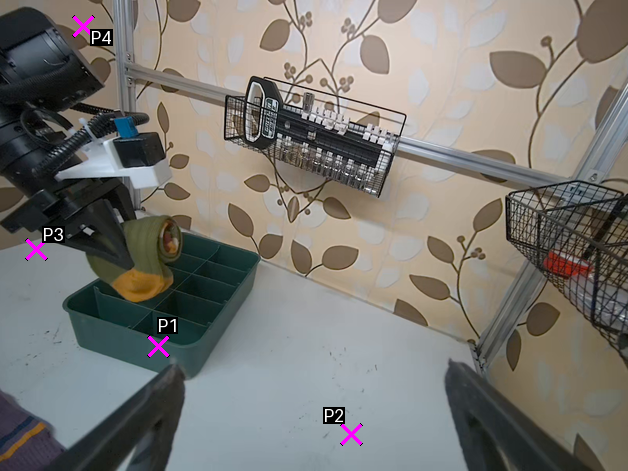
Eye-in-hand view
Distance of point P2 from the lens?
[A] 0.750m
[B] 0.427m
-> B
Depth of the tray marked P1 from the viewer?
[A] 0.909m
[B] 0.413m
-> B
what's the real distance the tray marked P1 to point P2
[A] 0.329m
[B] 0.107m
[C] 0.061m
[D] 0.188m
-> A
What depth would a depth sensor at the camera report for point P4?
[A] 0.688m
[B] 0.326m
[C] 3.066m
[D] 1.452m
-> A
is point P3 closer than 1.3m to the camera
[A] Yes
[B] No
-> A
